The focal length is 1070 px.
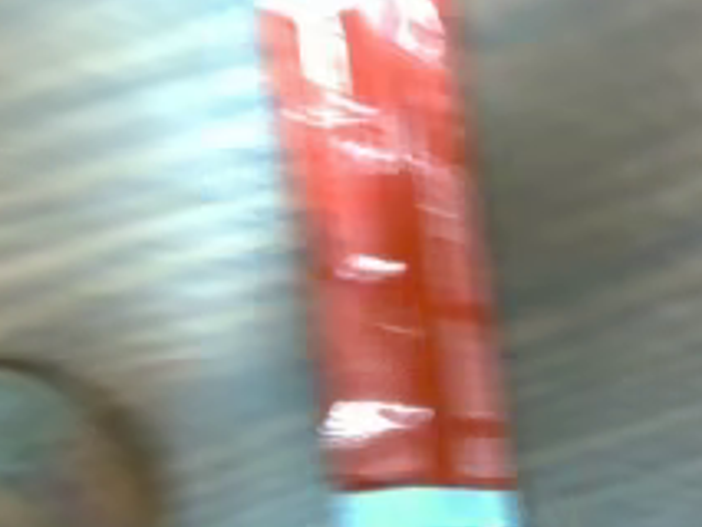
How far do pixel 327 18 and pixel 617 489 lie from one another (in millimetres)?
98

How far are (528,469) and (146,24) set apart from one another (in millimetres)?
104

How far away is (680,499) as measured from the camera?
19.8 centimetres

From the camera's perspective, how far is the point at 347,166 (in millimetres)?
177

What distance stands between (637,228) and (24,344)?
11.2 centimetres

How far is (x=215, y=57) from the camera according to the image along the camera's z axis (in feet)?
0.606

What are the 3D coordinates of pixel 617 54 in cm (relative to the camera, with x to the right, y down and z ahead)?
(4.2, -3.4, 18.3)

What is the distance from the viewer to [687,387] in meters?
0.194

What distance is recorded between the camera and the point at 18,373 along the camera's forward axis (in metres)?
0.197

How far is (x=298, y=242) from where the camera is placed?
191 mm

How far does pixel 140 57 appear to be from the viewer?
7.29 inches

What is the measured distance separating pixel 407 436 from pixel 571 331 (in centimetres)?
3.5

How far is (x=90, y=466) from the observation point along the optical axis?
0.576 feet

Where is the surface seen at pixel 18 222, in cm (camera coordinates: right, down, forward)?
(-6.2, -0.8, 19.2)

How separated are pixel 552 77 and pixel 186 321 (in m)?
0.076

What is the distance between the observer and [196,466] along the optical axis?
0.659 feet

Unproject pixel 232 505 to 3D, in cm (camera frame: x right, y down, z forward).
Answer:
(-2.3, 4.7, 20.2)
